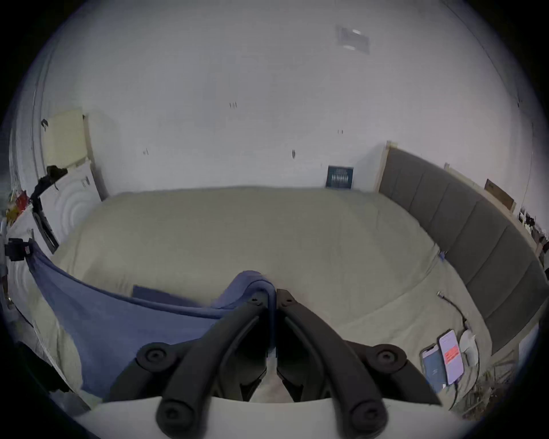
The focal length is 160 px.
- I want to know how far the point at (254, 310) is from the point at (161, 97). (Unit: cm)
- ~117.6 cm.
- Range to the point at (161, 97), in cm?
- ~63.3 cm.
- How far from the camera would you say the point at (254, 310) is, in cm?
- ~8.1 cm.
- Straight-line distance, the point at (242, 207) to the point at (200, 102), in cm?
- ~66.0 cm.
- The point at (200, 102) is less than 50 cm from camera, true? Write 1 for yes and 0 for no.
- 0
